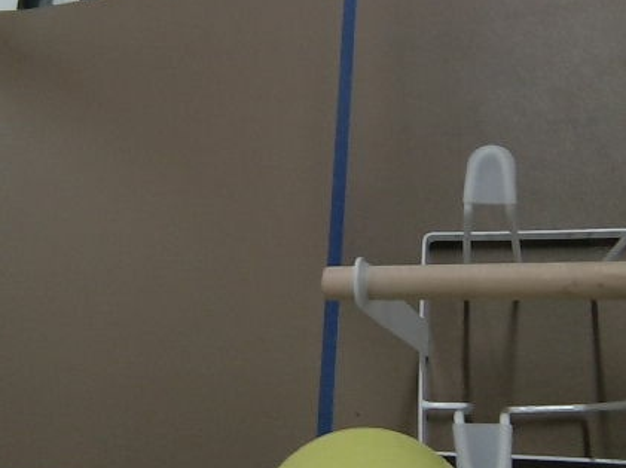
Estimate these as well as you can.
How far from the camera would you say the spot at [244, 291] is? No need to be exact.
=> 0.47 m
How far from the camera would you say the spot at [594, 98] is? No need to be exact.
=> 0.43 m
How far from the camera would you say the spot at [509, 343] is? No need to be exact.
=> 0.40 m
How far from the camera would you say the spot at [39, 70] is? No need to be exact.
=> 0.59 m
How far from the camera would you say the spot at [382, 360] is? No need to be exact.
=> 0.43 m
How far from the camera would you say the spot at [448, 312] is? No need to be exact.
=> 0.42 m
